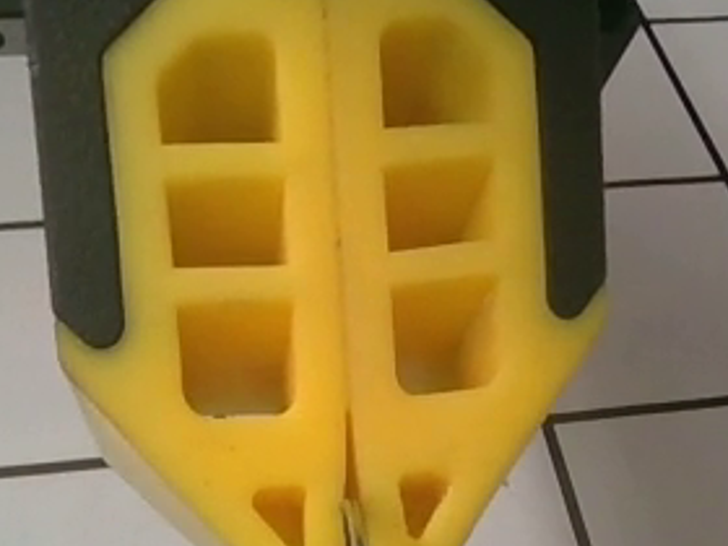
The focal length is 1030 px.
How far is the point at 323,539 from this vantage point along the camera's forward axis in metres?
0.090

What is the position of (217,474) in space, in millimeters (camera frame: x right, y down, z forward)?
(-13, 18, 89)

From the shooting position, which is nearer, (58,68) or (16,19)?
(58,68)

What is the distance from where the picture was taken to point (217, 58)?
0.310ft

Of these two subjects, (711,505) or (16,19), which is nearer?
(16,19)

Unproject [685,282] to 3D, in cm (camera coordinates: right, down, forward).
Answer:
(11.2, 0.3, 36.1)

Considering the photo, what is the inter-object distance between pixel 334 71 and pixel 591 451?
241 millimetres

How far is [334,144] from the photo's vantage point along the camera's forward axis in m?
0.093

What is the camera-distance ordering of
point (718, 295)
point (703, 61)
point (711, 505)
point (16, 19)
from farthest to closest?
point (703, 61) > point (718, 295) > point (711, 505) > point (16, 19)

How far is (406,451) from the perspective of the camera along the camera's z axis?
92mm

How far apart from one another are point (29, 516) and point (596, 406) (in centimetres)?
17.4

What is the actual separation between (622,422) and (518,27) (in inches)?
9.55

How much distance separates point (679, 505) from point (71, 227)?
254 mm

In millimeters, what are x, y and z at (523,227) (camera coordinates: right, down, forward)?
(15, -4, 96)

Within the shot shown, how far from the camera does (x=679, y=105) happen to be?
42.6cm

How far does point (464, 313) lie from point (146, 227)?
3.1 centimetres

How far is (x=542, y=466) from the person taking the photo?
12.08 inches

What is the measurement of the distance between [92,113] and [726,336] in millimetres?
296

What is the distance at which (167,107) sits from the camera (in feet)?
0.310

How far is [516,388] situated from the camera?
0.311 feet

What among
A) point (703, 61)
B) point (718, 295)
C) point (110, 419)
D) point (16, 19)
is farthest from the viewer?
point (703, 61)

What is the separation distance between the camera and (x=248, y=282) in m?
0.091

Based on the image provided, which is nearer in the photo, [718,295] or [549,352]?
[549,352]
